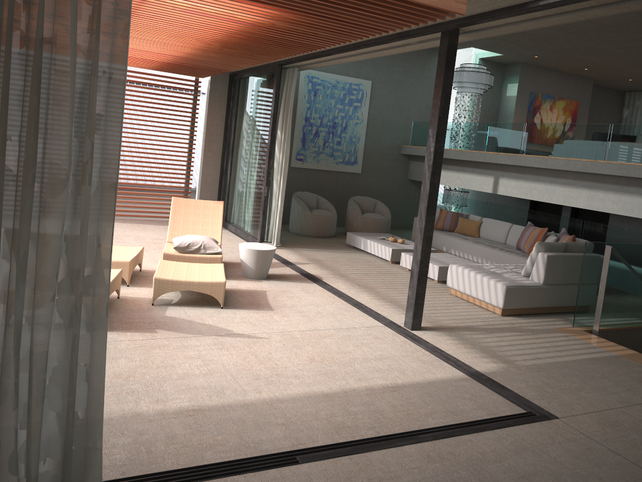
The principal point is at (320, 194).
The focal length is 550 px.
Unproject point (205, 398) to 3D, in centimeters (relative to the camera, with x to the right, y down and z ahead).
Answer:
(-75, 133, 361)

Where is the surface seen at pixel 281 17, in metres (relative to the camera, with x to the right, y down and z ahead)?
(-0.35, -1.53, 4.81)

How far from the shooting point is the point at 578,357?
5.22m

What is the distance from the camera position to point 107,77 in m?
2.23

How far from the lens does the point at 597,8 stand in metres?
4.11

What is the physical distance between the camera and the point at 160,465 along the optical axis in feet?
9.29

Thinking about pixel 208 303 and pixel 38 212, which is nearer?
pixel 38 212

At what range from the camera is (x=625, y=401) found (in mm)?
4299

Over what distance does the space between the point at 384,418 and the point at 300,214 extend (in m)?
7.01

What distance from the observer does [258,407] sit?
141 inches

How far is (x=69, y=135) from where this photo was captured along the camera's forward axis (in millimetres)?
2098

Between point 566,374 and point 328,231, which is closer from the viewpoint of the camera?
point 566,374

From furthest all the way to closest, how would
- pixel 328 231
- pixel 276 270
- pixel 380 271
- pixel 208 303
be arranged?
pixel 328 231
pixel 380 271
pixel 276 270
pixel 208 303

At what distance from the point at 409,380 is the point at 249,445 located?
1.61m

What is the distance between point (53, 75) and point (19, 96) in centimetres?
23

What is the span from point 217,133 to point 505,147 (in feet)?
18.0

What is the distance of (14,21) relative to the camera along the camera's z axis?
6.91 feet

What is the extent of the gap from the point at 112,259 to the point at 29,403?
387cm

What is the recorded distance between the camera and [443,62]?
5.27 meters

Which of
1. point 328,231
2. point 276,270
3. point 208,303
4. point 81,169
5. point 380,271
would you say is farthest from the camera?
point 328,231

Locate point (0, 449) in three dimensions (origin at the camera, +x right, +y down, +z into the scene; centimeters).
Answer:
(-124, 99, 215)

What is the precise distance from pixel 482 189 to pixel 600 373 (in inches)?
245

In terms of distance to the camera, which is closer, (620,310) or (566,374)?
(566,374)
